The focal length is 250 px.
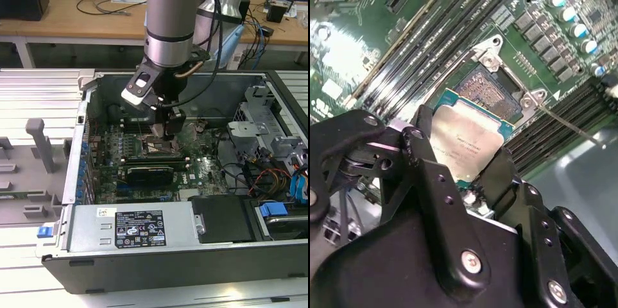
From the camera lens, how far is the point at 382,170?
0.103 metres

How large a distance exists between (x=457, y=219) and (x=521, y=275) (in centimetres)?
2.6

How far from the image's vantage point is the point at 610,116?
0.220 metres

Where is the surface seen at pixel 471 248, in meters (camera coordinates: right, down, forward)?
(0.002, 0.024, 0.065)

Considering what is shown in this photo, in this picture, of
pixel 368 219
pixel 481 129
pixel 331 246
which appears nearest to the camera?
pixel 331 246

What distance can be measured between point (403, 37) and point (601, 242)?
0.194 m

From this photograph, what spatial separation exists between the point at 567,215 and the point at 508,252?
1.76 inches

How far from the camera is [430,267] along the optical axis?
0.063m

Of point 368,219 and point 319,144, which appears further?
point 368,219

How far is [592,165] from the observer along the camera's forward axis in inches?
8.55

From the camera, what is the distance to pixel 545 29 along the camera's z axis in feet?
0.601

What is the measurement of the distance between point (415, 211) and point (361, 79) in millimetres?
154

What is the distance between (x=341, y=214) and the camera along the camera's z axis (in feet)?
0.703

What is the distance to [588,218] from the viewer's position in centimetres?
18.9

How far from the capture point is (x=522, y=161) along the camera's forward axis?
24.1 cm

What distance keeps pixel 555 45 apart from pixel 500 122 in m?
0.091

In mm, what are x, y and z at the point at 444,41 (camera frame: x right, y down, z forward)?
(-14, -82, 183)

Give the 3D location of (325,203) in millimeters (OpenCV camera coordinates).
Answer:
(-34, 12, 59)

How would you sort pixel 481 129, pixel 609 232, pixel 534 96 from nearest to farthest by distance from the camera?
pixel 481 129, pixel 609 232, pixel 534 96

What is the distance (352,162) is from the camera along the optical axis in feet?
0.314

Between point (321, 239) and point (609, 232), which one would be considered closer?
point (321, 239)

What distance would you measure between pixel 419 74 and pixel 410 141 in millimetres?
107
